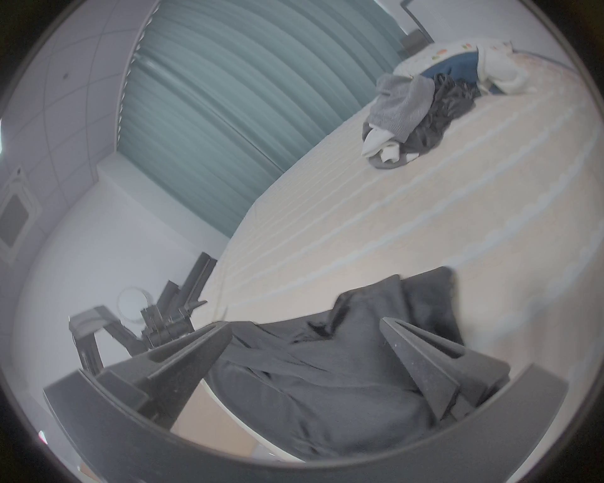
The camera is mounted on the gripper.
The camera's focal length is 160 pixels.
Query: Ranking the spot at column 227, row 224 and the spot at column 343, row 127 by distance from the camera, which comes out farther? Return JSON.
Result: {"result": "spot at column 227, row 224"}
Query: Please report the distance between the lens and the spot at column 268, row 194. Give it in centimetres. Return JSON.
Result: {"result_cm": 130.5}
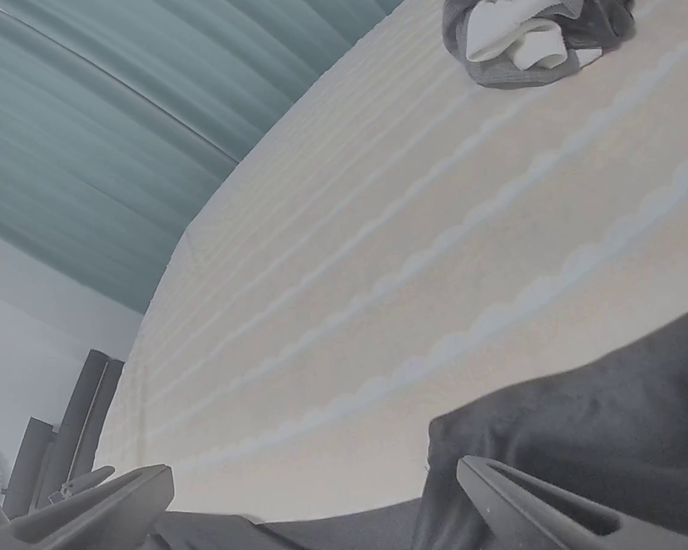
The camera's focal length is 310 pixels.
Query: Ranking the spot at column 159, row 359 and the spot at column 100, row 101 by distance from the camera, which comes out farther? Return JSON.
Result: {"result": "spot at column 100, row 101"}
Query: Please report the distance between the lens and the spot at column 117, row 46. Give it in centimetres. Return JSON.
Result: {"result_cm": 103.2}
